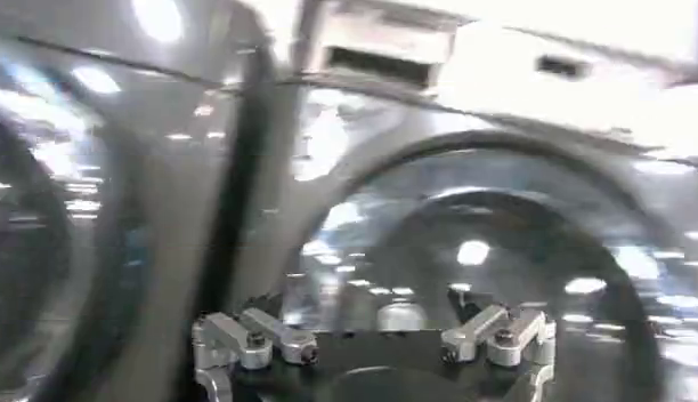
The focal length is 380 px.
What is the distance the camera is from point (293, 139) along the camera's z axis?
0.473 m

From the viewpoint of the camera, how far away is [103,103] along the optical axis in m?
0.484

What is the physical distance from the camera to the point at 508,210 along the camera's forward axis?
0.466 m

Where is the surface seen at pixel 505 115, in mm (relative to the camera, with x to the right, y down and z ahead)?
(191, -103, 460)

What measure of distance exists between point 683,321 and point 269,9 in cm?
62.5

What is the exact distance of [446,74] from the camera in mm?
467

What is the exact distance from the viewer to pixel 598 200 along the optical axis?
0.458 m

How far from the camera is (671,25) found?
18.44 inches

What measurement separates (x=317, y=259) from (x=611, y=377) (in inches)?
14.44

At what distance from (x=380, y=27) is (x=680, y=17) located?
372 mm

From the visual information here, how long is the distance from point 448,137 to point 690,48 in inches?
12.78

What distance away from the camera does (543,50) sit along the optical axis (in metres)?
0.464

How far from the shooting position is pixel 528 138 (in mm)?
459

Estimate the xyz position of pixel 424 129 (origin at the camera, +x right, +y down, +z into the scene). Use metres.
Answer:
(0.093, -0.087, 0.465)

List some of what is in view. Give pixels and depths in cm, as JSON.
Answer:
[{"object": "shiny round door", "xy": [484, 254], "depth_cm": 47.2}]
